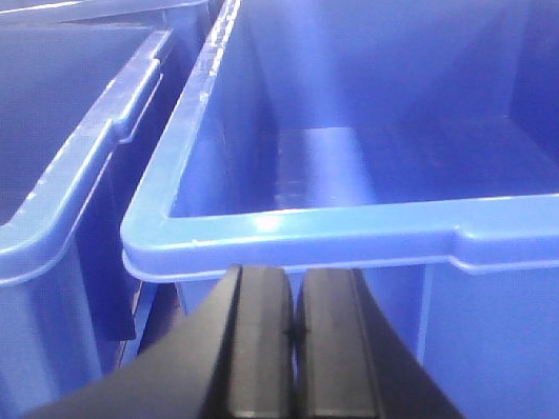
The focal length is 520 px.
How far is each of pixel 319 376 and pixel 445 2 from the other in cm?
58.2

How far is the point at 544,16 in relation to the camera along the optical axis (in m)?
0.54

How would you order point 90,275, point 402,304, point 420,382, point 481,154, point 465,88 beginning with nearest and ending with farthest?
1. point 420,382
2. point 402,304
3. point 90,275
4. point 481,154
5. point 465,88

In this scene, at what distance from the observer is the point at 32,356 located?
0.22 metres

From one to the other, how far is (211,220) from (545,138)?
1.564ft

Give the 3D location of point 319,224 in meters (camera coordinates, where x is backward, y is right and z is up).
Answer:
(-0.190, 0.015, -0.006)

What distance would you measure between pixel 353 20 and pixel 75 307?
46.5cm

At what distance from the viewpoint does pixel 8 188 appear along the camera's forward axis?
1.829 feet

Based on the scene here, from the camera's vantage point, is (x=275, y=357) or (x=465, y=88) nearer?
(x=275, y=357)

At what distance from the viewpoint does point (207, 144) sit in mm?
287

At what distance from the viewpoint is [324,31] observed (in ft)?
1.93

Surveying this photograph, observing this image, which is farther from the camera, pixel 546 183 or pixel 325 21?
pixel 325 21

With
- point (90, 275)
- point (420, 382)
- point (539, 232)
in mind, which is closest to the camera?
point (420, 382)

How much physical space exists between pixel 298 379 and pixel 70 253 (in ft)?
0.57

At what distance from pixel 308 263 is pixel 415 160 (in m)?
0.40

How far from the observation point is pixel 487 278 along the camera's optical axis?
0.20 meters

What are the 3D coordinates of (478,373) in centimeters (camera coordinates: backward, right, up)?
(-23.7, 8.9, -7.3)

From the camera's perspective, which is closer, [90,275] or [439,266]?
[439,266]

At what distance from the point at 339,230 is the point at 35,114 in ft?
1.42

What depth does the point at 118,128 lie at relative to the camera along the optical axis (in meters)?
0.29

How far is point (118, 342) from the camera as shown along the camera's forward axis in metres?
0.30

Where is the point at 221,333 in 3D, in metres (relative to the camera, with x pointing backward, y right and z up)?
(-0.088, -0.010, -0.021)

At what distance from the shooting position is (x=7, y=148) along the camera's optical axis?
53.4cm
